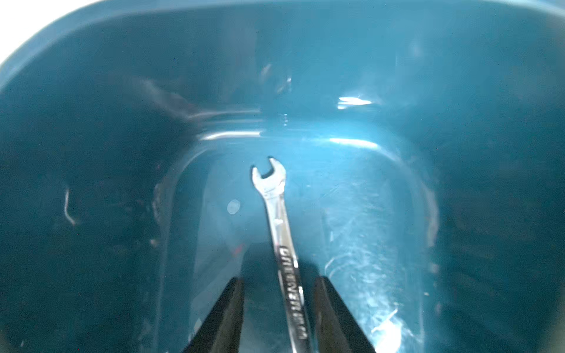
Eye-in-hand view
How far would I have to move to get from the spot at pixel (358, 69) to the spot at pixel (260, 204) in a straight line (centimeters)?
about 6.8 cm
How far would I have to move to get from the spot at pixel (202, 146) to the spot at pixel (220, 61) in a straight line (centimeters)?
about 4.8 cm
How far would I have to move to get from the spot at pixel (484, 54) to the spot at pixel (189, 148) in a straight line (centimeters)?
about 11.9 cm
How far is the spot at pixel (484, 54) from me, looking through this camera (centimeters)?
about 5.7 cm
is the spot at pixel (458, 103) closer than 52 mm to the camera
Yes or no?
no
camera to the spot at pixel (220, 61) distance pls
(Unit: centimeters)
about 6.7 cm
